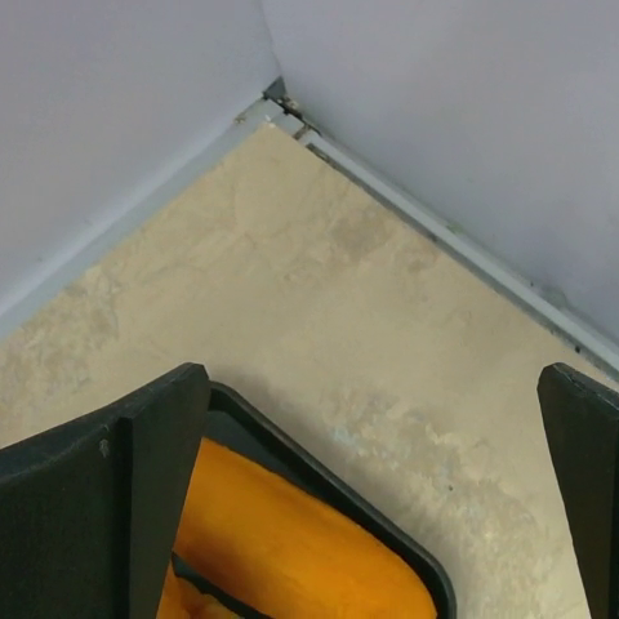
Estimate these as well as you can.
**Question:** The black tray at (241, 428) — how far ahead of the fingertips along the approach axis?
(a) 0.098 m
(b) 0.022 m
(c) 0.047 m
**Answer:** a

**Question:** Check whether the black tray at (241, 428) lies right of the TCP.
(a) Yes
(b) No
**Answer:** b

